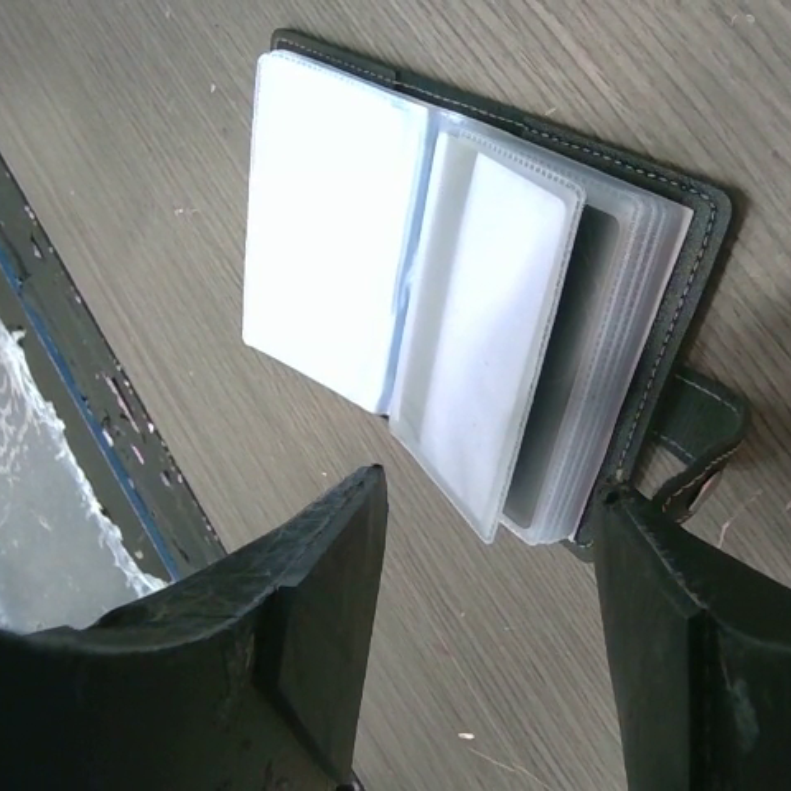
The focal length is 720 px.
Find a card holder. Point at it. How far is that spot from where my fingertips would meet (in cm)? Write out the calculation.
Where the fingertips would meet: at (486, 491), depth ≈ 14.9 cm
Card holder: at (394, 317), depth ≈ 20.7 cm
Ahead = object depth − fingertip depth = 20.7 − 14.9 = 5.8 cm
Right of the fingertips ≈ -2.8 cm
Down from the fingertips ≈ -4.3 cm
Distance = √(ahead² + right² + down²) = √(5.8² + (-2.8)² + (-4.3)²) = 7.7 cm
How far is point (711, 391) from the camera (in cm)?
16.3
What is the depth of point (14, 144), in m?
0.371
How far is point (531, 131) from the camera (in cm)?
17.1
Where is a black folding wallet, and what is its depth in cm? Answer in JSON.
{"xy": [516, 251], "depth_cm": 15.8}
